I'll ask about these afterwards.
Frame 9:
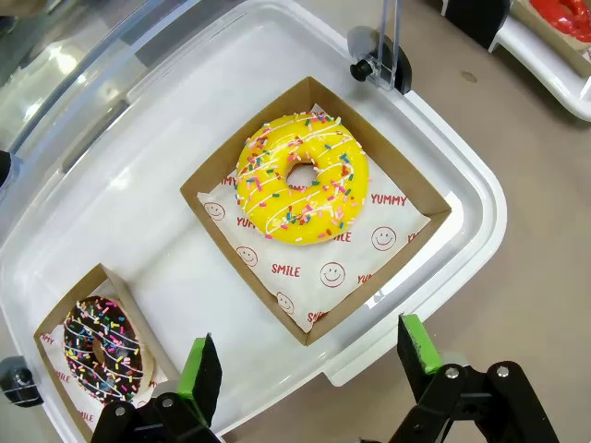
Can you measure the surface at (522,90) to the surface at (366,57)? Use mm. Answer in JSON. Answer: {"result_mm": 163}
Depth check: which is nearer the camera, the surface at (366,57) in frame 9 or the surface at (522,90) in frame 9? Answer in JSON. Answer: {"result": "surface at (366,57) in frame 9"}
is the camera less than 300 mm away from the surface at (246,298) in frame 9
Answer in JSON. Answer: {"result": true}
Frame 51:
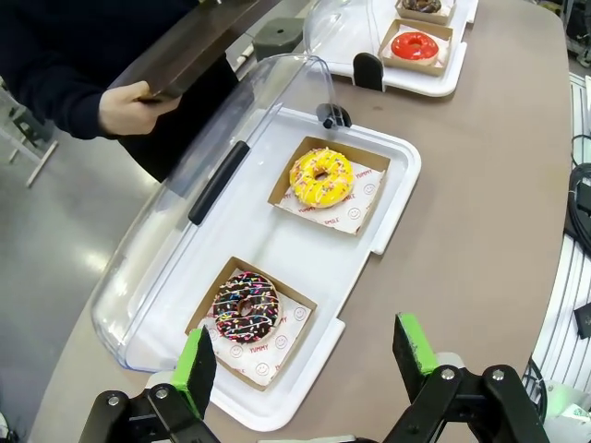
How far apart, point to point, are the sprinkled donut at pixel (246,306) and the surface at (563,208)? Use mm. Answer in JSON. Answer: {"result_mm": 495}
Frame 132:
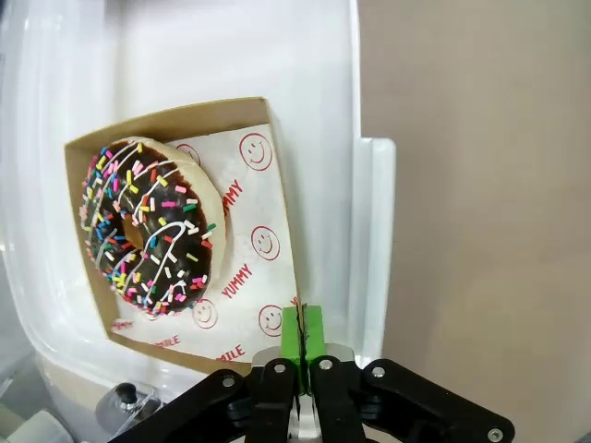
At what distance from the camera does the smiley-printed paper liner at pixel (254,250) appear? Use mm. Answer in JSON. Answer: {"result_mm": 177}
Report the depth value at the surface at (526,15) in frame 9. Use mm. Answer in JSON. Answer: {"result_mm": 217}
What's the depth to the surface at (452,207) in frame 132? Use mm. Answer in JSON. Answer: {"result_mm": 165}
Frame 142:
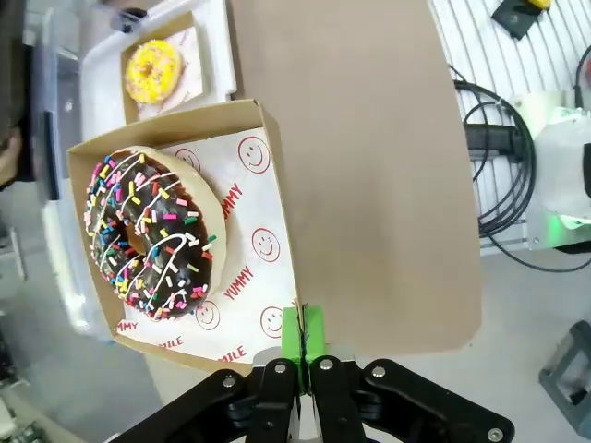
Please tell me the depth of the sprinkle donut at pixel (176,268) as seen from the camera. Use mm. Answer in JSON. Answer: {"result_mm": 148}
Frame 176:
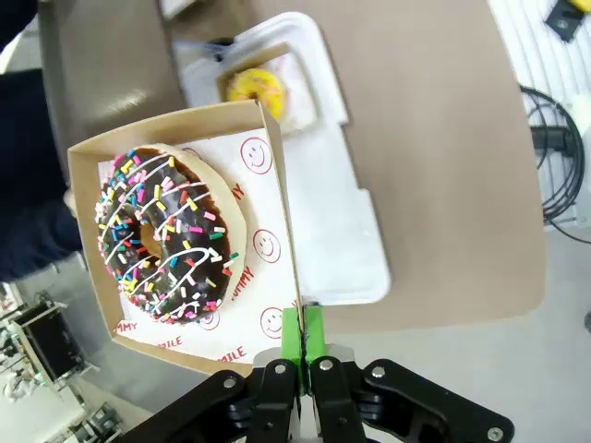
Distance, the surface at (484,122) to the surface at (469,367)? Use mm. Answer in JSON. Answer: {"result_mm": 1430}
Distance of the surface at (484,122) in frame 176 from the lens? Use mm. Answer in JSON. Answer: {"result_mm": 384}
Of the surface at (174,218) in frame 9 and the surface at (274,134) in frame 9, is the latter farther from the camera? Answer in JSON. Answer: {"result": false}
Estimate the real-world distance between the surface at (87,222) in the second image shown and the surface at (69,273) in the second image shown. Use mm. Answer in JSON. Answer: {"result_mm": 347}
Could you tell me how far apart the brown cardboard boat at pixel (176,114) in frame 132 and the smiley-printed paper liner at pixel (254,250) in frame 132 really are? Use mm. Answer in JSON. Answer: {"result_mm": 80}
